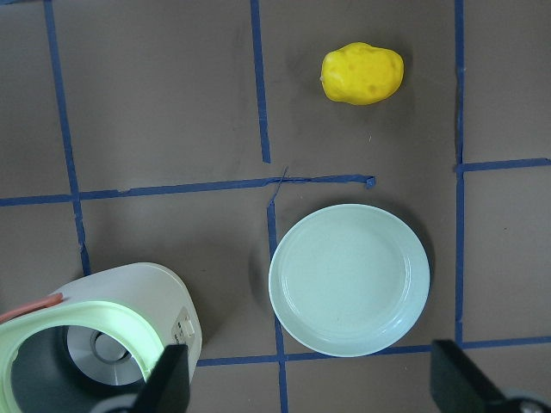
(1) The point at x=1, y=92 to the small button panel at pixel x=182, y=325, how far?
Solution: around 35.8 cm
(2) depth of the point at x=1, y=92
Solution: around 47.9 cm
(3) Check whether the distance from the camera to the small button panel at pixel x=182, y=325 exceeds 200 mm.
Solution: yes
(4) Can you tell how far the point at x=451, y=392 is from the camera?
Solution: around 12.9 cm
